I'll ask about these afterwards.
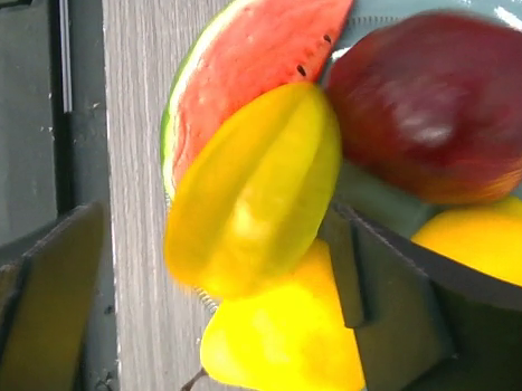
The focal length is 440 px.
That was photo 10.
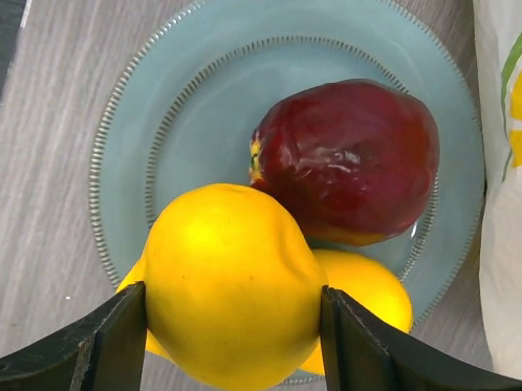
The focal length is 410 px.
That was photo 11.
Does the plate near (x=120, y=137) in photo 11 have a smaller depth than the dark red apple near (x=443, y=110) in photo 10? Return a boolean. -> false
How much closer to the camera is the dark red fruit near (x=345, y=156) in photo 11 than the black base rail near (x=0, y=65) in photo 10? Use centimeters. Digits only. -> 13.6
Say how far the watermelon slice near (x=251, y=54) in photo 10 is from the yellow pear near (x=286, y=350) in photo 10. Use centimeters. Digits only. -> 12.4
